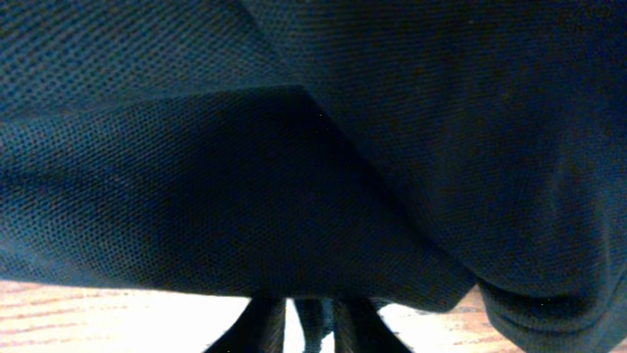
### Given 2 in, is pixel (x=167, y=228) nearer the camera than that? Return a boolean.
False

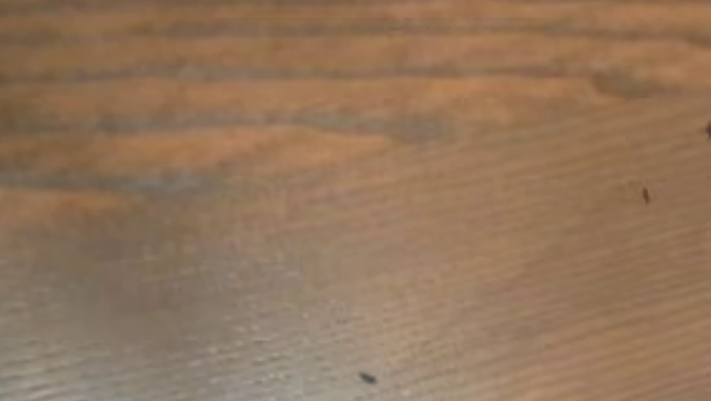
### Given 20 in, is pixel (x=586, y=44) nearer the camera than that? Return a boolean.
True

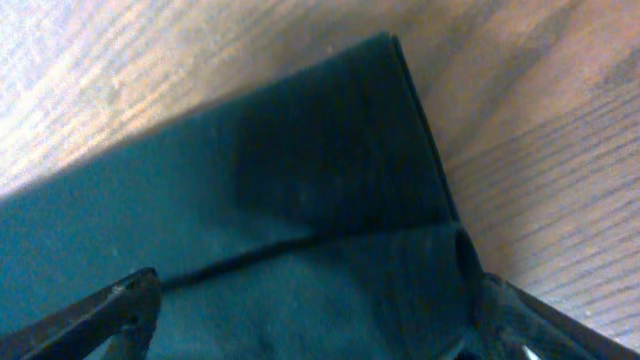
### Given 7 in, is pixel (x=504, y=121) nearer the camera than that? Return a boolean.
True

